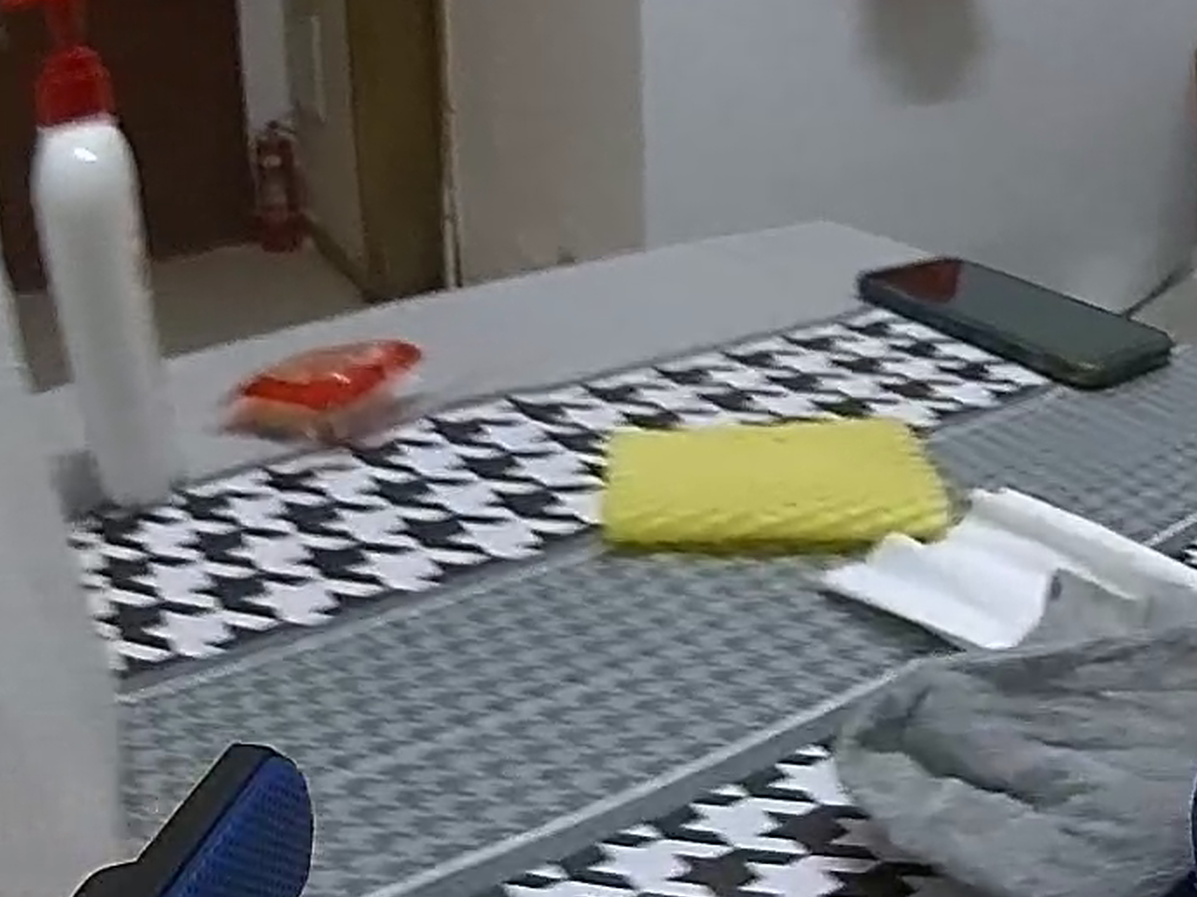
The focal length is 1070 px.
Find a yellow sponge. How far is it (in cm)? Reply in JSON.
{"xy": [765, 484], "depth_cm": 35.6}
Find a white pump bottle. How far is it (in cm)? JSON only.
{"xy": [98, 288], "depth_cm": 32.5}
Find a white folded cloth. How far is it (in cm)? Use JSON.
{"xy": [974, 569], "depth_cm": 31.5}
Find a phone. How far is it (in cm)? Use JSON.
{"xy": [1010, 318], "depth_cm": 51.5}
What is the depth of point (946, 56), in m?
1.667
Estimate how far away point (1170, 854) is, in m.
0.194
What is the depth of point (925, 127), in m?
1.701
